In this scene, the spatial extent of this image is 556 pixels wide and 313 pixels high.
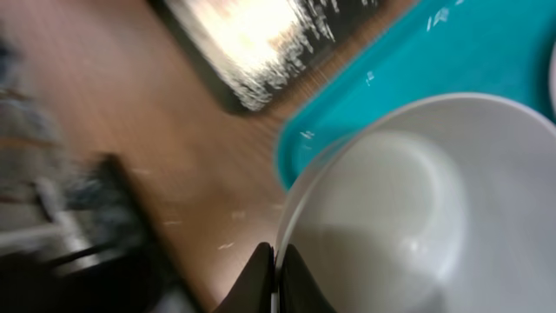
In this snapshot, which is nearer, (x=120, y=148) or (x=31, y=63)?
(x=120, y=148)

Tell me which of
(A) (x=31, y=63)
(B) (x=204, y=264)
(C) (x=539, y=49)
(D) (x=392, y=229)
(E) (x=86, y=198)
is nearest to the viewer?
(D) (x=392, y=229)

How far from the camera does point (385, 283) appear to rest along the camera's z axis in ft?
0.426

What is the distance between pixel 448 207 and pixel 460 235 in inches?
0.53

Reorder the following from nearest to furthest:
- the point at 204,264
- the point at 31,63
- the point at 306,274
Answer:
the point at 306,274 → the point at 204,264 → the point at 31,63

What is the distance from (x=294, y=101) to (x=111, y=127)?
0.248 m

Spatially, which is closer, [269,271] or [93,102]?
[269,271]

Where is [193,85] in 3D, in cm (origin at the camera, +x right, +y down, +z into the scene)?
(-9.4, -8.0, 32.3)

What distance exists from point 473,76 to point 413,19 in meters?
0.069

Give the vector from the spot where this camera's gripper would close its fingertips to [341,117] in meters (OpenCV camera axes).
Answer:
(0.062, -0.070, 0.168)

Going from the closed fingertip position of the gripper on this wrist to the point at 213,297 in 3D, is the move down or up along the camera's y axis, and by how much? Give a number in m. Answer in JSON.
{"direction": "down", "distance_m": 0.119}

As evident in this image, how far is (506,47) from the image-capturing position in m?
0.223

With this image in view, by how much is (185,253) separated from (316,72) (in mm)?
242

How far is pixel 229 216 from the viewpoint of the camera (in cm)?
30.1

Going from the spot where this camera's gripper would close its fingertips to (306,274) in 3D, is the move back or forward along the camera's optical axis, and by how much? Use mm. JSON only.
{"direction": "back", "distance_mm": 24}

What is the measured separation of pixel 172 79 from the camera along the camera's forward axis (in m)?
0.333

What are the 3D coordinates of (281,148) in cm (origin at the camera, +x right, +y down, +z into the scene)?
(0.6, -0.7, 26.9)

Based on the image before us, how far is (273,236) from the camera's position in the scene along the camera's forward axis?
28.3 centimetres

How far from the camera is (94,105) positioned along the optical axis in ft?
1.238

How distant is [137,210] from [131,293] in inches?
3.80

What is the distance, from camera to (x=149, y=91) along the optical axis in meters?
0.345

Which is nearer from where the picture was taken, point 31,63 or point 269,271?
point 269,271

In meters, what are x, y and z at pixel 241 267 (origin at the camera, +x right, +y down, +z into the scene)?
(-0.036, 0.117, 0.294)

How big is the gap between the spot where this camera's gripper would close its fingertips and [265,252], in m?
0.012

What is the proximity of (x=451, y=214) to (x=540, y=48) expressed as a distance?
0.184 metres

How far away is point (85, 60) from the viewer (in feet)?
1.271

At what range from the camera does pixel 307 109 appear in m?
0.261
